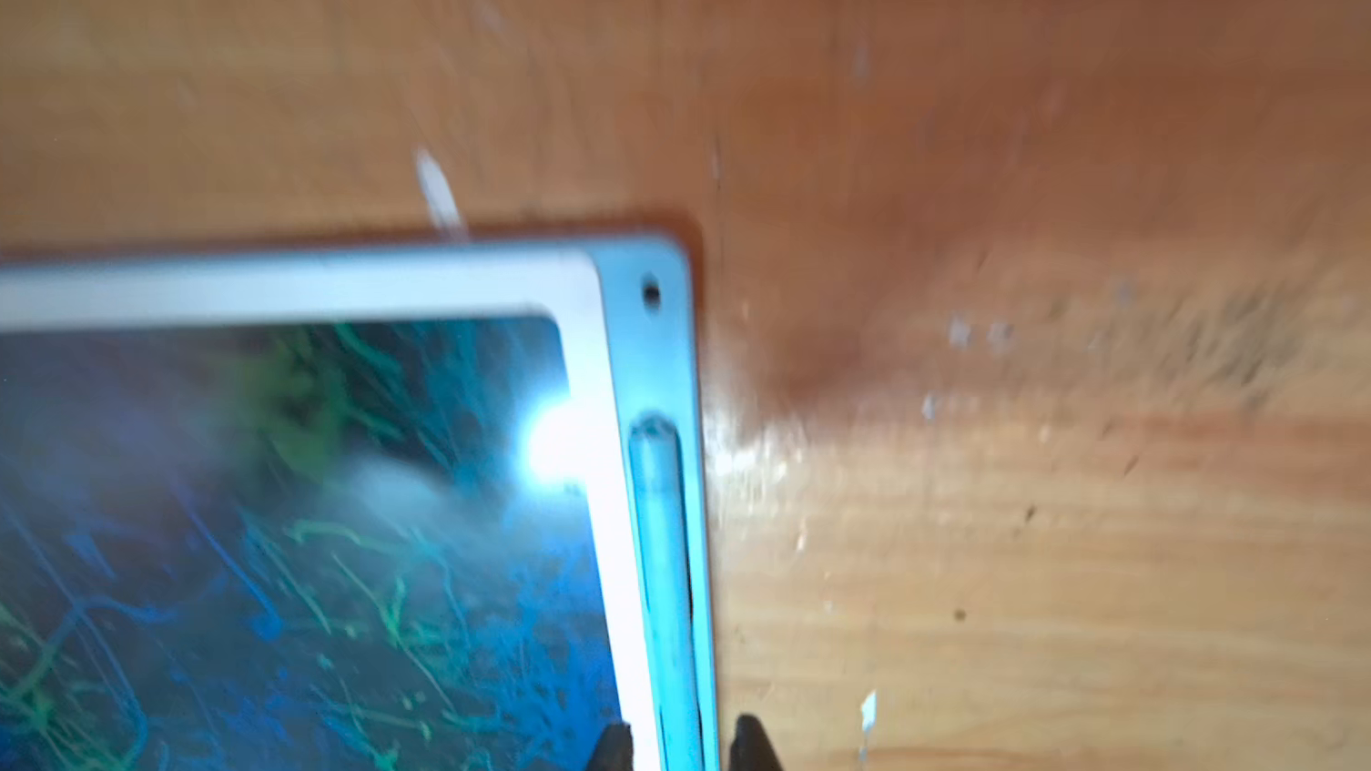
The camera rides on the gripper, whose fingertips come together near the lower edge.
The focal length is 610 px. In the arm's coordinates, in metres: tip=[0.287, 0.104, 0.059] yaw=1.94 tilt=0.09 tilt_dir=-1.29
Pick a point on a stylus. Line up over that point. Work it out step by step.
Stylus: pixel (656, 461)
Going straight down, the gripper lands at: (710, 563)
Offset right in the picture ≈ -0.011 m
Offset up in the picture ≈ 0.025 m
Picture right, in the arm's axes = (cos(yaw), sin(yaw)) = (cos(1.94), sin(1.94)) = (-0.361, 0.933)
Picture up, in the arm's axes = (-sin(yaw), cos(yaw)) = (-0.933, -0.361)
Move = offset right × picture right + offset up × picture up = -0.011 × (-0.361, 0.933) + 0.025 × (-0.933, -0.361) = (-0.019, -0.019) m
Target = tip + move = (0.287, 0.104) + (-0.019, -0.019) = (0.268, 0.085) m
Distance to move = √((-0.019)² + (-0.019)²) = 0.027 m
Lined up to begin with (within 0.02 m)? 0.027 ≥ 0.02, so no
